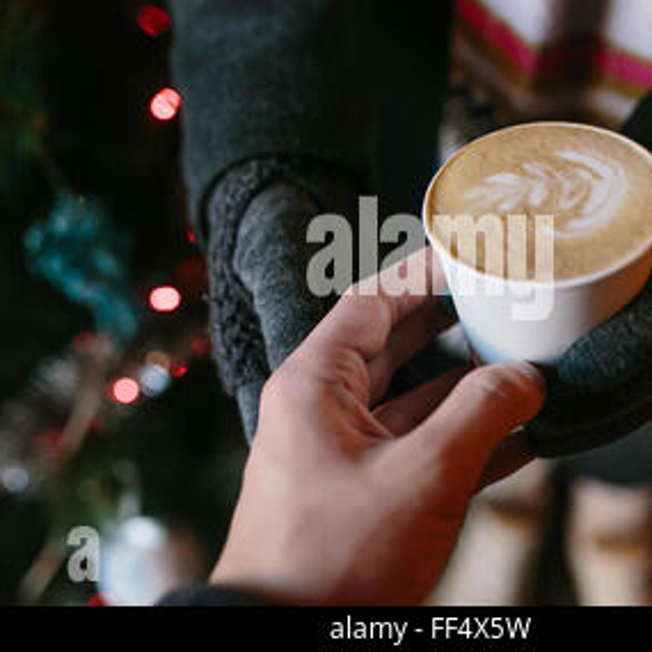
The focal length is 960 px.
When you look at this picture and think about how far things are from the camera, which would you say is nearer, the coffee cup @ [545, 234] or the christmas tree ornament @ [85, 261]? coffee cup
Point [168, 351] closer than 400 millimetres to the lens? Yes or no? No
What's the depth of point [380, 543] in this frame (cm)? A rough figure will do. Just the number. 28
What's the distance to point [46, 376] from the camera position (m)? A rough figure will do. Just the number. 0.55
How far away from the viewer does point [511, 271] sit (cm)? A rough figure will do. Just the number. 31
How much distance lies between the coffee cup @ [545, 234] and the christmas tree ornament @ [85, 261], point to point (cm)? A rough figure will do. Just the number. 26
